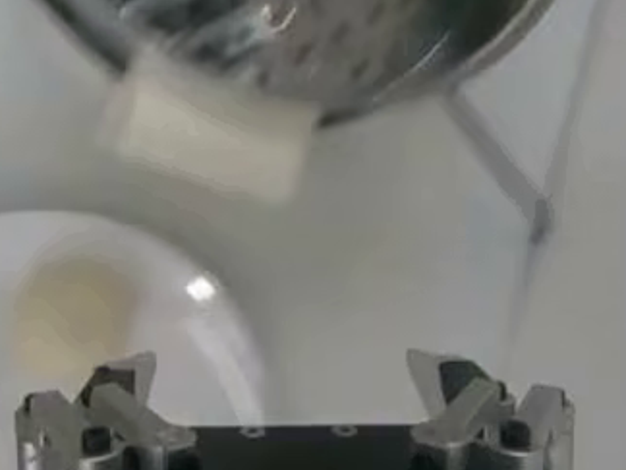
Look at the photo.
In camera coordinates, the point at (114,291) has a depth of 43.3 centimetres.
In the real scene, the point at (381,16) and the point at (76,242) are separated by 24.1 centimetres, point to point.
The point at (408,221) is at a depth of 53.1 centimetres.
